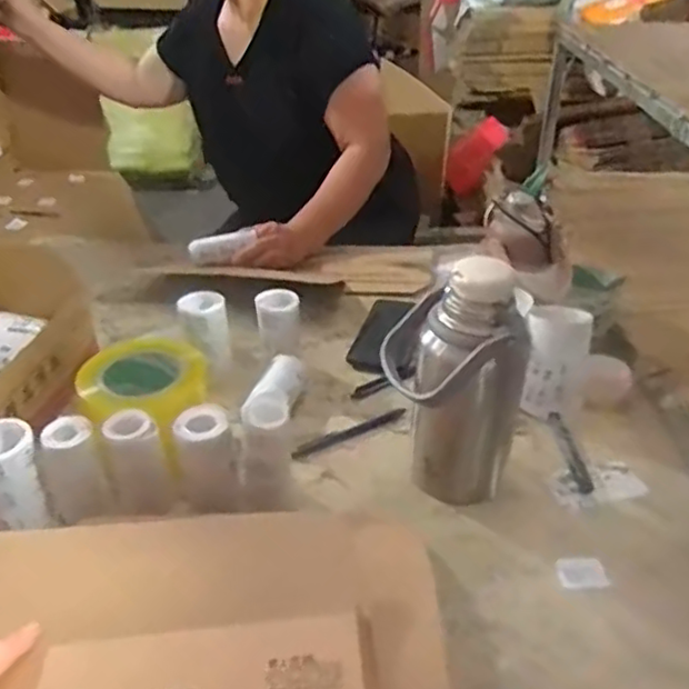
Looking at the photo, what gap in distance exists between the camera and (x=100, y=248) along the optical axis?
123.6cm

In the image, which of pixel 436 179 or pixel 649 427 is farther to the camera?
pixel 436 179

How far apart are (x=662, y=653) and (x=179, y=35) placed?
1.330m

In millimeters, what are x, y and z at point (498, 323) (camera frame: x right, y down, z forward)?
(130, -17, 597)

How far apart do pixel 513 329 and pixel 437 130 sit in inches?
69.05

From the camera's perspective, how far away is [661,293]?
1010 mm

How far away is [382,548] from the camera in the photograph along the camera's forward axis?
57.7 centimetres

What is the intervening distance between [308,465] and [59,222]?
3.380ft

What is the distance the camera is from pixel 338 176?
1.267 meters

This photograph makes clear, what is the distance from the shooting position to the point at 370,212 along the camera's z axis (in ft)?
4.937

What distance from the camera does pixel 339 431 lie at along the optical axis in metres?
0.779

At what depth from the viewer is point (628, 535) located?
652 mm

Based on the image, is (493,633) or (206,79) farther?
(206,79)

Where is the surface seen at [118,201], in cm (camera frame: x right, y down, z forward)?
(-49.6, -31.3, 155.6)

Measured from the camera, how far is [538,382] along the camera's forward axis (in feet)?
2.586

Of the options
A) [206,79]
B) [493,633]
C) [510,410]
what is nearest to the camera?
[493,633]

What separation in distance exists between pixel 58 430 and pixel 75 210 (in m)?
1.020

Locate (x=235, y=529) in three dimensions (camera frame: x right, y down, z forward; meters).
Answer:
(-0.088, 0.149, 0.573)

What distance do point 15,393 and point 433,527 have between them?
432mm

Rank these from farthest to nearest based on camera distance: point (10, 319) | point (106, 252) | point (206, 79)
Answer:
1. point (206, 79)
2. point (106, 252)
3. point (10, 319)

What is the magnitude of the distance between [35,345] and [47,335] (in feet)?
0.058

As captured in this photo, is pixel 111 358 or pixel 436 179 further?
pixel 436 179

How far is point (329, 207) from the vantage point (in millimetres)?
1253
